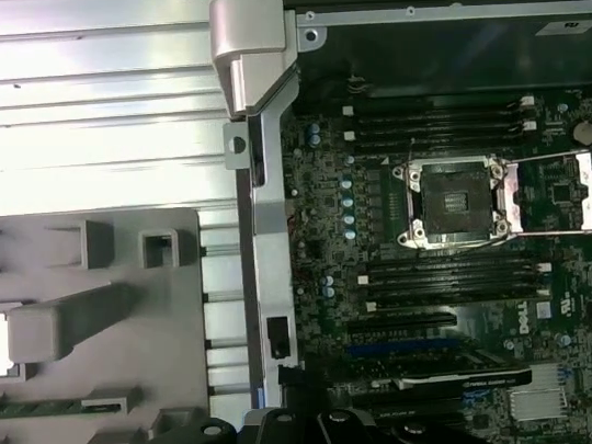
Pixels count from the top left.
1. Quick sanity check: the dark motherboard socket at 453,203 more than 30 in out from the camera? Write 1 for yes and 0 for no.
0
2. Which is further off, the surface at 519,10 or the surface at 246,279?
The surface at 246,279
3. Depth estimate for the surface at 475,63, please.
12.2 in
4. Looking at this photo, what's the depth of the surface at 25,7?
14.5 in
5. please estimate depth for the surface at 166,224
14.3 in
